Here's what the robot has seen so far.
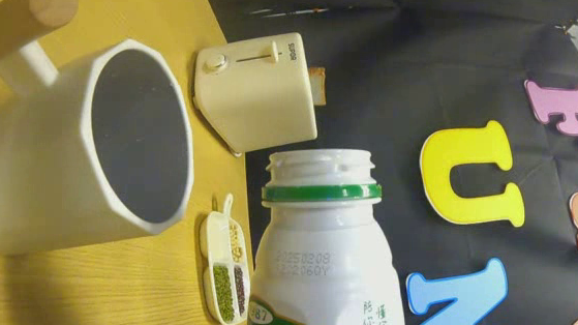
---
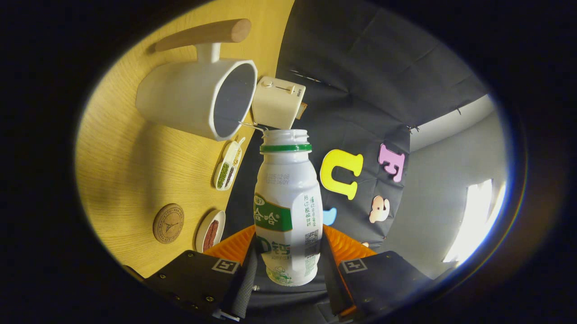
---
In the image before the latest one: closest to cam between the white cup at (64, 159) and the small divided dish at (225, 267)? The white cup.
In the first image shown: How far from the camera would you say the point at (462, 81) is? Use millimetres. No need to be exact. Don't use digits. Nine hundred forty-one millimetres.
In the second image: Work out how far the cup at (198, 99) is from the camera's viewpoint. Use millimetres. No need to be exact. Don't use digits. Seventy millimetres.
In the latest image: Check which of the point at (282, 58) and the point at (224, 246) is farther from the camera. The point at (282, 58).
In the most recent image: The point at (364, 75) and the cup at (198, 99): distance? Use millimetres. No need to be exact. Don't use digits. One thousand sixty-nine millimetres.
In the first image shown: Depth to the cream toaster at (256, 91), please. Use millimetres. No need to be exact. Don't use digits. Four hundred sixty-two millimetres.
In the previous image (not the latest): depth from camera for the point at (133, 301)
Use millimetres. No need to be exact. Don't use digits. Two hundred forty-five millimetres.
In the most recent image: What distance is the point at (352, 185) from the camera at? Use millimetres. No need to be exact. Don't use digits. Nine hundred twenty-five millimetres.
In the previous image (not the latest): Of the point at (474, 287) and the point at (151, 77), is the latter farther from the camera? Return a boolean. False
